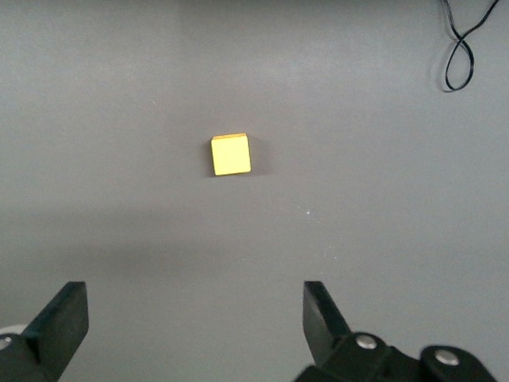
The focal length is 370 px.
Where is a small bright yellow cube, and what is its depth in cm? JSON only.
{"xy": [230, 149], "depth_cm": 50.9}
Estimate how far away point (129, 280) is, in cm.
60.2
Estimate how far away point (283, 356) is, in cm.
61.4
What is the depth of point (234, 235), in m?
0.584
